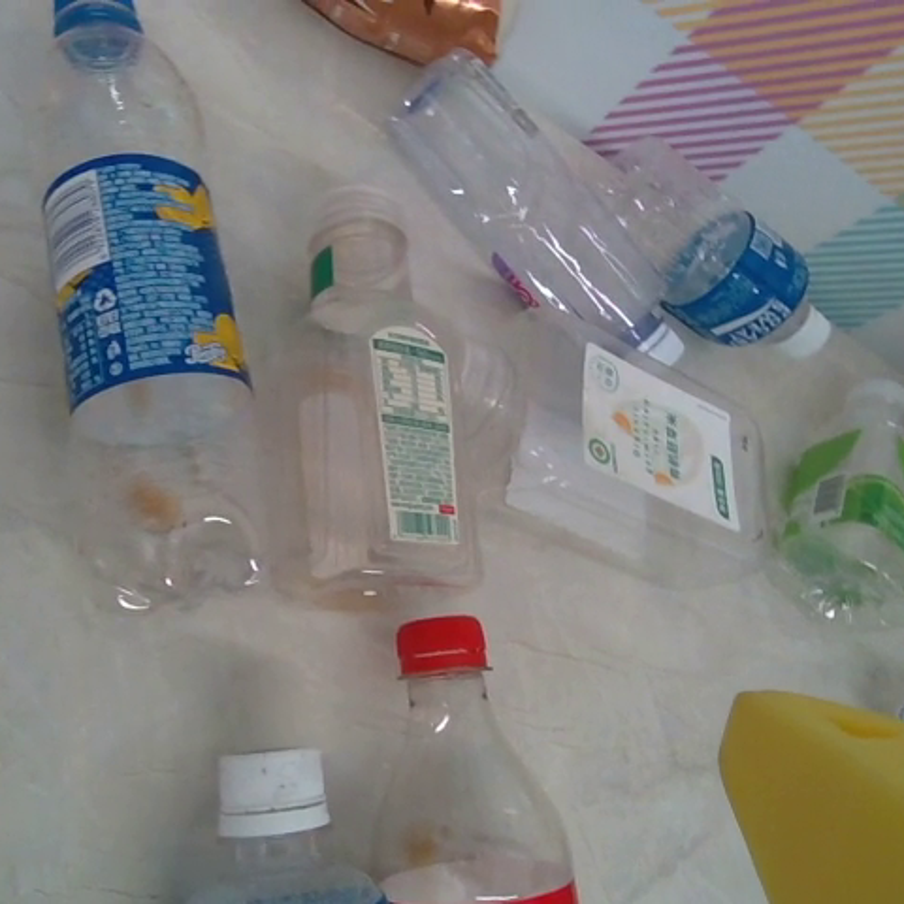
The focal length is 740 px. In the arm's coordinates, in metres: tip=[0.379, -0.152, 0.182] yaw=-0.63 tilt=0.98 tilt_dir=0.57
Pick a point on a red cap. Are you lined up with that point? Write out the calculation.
Red cap: at (441, 645)
Spot straight below the gripper: (91, 768)
Offset right in the image: about 0.096 m
Offset up in the image: about 0.038 m
Image right, in the arm's axes = (cos(yaw), sin(yaw)) = (cos(-0.63), sin(-0.63)) = (0.808, -0.589)
Image up, in the arm's axes = (-sin(yaw), cos(yaw)) = (0.589, 0.808)
Move = offset right * image right + offset up * image up = 0.096 * (0.808, -0.589) + 0.038 * (0.589, 0.808) = (0.100, -0.026) m
New position = tip + move = (0.379, -0.152) + (0.100, -0.026) = (0.479, -0.178) m
Length of the move = sqrt(0.100^2 + (-0.026)^2) = 0.103 m
Lined up (within 0.02 m)? 0.103 >= 0.02, so no
